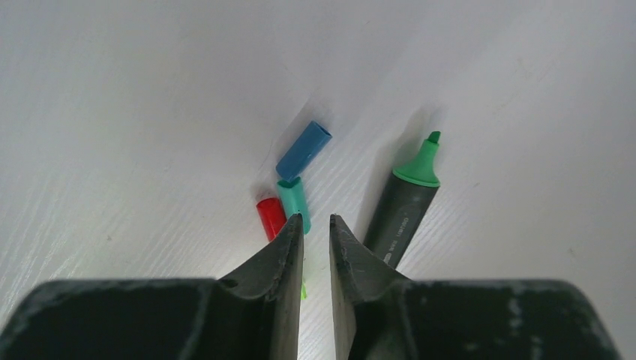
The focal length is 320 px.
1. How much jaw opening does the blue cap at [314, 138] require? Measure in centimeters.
Approximately 1.2 centimeters.
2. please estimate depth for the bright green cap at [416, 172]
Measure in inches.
Close to 6.4 inches.
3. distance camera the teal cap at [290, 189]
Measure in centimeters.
Roughly 15.9 centimeters.
